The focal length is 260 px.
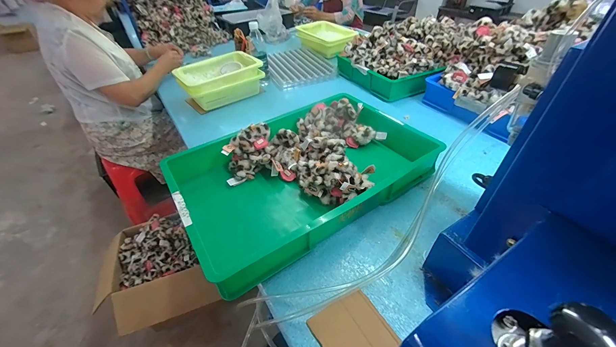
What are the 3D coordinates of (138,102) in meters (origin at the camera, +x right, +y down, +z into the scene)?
(-0.692, -0.289, 1.068)

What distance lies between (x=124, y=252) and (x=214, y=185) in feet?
2.155

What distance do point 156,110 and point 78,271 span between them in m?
0.934

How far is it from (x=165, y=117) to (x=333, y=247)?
1.056 m

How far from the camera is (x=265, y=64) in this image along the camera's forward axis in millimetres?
1056

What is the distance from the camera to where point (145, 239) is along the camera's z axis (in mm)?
1031

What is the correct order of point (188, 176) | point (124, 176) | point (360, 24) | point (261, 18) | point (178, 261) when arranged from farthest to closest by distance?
point (360, 24) > point (261, 18) > point (124, 176) > point (178, 261) > point (188, 176)

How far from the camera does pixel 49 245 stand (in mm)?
1501

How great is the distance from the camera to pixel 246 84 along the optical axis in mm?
970

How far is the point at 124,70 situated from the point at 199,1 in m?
0.771

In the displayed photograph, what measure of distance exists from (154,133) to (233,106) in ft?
1.509

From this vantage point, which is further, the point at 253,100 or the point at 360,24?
the point at 360,24

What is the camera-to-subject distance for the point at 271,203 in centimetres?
59.4

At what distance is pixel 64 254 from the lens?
1.452m

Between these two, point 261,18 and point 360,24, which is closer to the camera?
point 261,18

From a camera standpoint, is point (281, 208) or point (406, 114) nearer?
point (281, 208)

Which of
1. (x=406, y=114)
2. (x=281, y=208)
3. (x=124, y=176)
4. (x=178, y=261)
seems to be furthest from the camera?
(x=124, y=176)

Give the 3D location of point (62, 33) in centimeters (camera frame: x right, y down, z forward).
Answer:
(-82.4, -46.9, 87.9)

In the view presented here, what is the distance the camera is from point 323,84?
1.090 metres

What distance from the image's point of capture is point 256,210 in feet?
1.943

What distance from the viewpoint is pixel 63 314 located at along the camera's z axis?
1.168 metres

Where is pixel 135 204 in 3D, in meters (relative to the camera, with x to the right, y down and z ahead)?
(-0.977, 0.173, 1.482)

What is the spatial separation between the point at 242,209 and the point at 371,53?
75.8 cm
